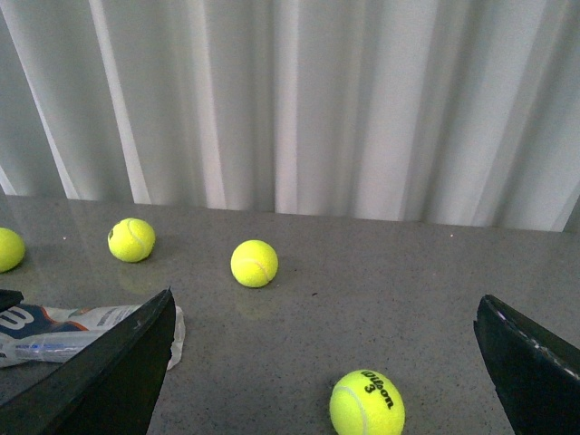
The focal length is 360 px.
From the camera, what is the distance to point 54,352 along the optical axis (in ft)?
1.149

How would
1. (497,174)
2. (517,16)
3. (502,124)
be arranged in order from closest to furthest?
1. (517,16)
2. (502,124)
3. (497,174)

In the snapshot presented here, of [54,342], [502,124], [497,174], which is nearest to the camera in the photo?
[54,342]

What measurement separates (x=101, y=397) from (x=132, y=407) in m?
0.013

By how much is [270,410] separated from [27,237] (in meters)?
0.529

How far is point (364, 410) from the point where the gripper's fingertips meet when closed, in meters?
0.241

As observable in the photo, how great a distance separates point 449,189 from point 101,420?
70.3 centimetres

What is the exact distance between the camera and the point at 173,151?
697 mm

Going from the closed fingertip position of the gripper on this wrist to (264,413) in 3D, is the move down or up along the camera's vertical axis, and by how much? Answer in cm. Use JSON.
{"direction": "down", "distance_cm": 17.0}

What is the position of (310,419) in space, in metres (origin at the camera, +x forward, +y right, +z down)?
(0.355, 0.020, 0.195)

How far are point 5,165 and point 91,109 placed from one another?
0.747ft

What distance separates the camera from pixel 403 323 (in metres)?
0.467

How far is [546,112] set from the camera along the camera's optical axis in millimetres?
596

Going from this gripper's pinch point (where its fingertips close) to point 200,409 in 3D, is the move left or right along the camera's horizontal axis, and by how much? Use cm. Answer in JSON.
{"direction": "left", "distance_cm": 9.8}

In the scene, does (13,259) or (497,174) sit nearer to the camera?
(13,259)

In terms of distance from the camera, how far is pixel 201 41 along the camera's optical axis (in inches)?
21.89

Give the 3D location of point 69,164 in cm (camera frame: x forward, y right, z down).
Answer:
(68.6, -42.4, -11.0)

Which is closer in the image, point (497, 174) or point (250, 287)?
point (250, 287)

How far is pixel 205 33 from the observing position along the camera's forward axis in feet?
1.791

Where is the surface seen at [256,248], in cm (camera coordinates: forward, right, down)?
(50.4, -4.7, 3.7)

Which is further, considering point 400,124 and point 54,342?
point 400,124

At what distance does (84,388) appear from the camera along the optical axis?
0.064 meters

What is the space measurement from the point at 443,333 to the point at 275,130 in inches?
16.45

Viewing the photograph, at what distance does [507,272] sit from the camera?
0.570m

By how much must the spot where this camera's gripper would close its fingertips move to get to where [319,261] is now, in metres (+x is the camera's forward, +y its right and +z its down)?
(0.480, 0.039, 0.041)

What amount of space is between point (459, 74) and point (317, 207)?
331 mm

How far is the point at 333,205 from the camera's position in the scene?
28.21 inches
